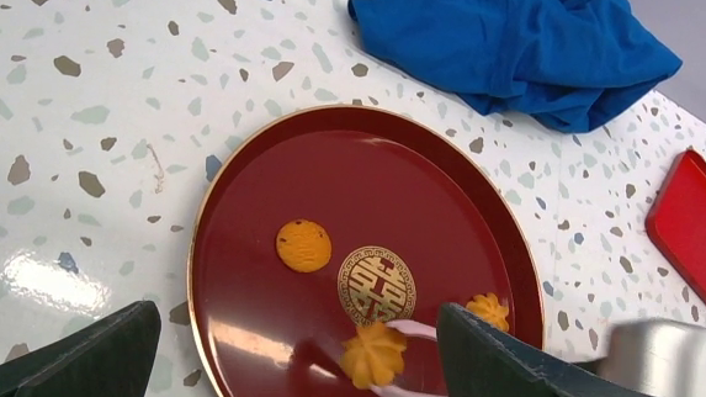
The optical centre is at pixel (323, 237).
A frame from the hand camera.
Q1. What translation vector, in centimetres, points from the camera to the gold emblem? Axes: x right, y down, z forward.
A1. (4.3, 4.1, 38.1)

